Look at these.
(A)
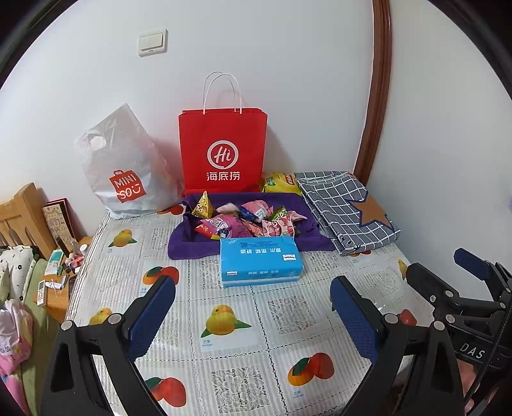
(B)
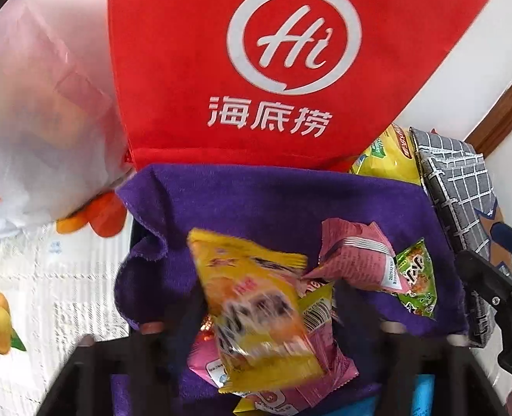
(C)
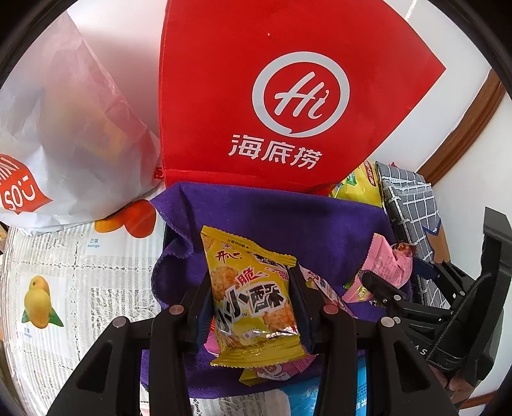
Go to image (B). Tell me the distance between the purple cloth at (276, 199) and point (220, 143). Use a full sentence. The real-world distance between the purple cloth at (276, 199) and point (220, 143) is approximately 7.8 centimeters.
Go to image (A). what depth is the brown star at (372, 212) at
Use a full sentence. From where the picture was taken, the brown star at (372, 212) is about 55.8 centimeters away.
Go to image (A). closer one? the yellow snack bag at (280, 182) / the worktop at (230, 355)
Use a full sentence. Depth-wise, of the yellow snack bag at (280, 182) and the worktop at (230, 355), the nearer is the worktop.
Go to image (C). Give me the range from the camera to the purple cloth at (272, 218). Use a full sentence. The depth of the purple cloth at (272, 218) is 24.6 centimeters.
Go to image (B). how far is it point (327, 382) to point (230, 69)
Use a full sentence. The direct distance between point (327, 382) and point (230, 69) works out to 20.0 centimeters.
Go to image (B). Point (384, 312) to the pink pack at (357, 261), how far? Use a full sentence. The Euclidean distance from point (384, 312) to the pink pack at (357, 261) measures 8.3 centimeters.
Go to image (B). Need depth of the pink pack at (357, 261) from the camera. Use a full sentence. In camera coordinates, the pink pack at (357, 261) has a depth of 17.3 centimeters.
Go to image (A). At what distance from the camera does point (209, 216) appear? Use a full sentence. The depth at point (209, 216) is 46.7 centimeters.
